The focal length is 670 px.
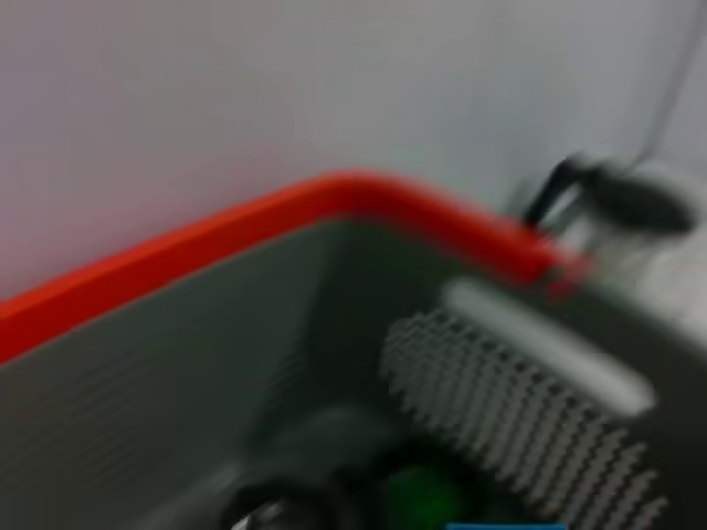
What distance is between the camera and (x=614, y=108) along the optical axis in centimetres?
64.9

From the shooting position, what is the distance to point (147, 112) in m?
0.284

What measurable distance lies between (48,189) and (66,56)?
54 millimetres

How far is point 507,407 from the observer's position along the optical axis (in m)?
0.375

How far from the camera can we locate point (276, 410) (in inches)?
16.86

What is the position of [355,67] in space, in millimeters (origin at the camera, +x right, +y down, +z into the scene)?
(5, -106, 352)

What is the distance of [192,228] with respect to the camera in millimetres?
308

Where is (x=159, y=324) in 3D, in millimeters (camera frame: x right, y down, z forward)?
(-87, 26, 316)

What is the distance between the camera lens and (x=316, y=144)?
36.6 cm

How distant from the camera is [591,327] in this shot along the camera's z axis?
0.313 meters

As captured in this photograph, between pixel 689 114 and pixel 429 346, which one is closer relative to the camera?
pixel 429 346

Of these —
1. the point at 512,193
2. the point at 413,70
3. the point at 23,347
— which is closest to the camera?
the point at 23,347

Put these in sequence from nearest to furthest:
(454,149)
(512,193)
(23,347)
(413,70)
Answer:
(23,347) → (413,70) → (454,149) → (512,193)

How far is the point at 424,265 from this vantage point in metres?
0.363

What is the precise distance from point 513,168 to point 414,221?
0.765 feet

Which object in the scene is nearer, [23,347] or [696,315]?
[23,347]

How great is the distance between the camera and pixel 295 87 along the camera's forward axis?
1.095ft

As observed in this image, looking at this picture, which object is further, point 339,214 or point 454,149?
point 454,149

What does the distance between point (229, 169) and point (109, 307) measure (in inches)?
3.55

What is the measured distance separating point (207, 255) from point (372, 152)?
0.137 metres

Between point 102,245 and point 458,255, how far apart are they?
17.3 cm

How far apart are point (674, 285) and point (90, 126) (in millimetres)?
528

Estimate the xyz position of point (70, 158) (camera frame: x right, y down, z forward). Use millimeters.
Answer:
(-110, -45, 271)
